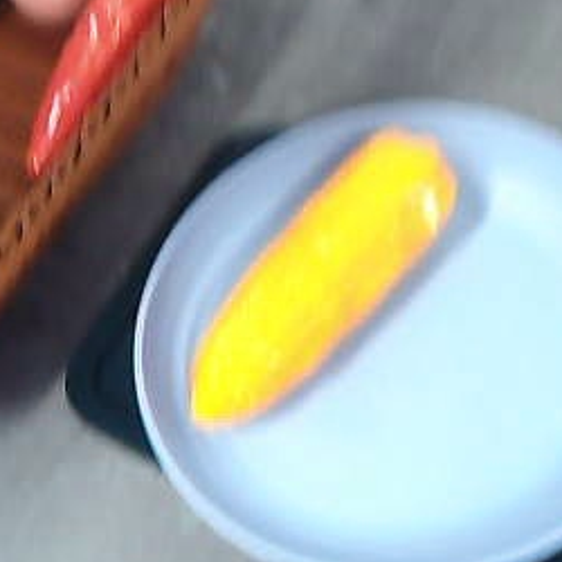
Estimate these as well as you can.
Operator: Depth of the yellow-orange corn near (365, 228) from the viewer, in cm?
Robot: around 37.8 cm
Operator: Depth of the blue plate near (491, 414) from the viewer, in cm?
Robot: around 38.4 cm
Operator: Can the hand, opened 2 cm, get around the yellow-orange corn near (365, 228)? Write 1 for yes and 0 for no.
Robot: 0
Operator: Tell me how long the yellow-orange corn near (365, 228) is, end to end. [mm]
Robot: around 140 mm
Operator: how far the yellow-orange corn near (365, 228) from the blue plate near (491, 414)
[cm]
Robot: around 8.5 cm
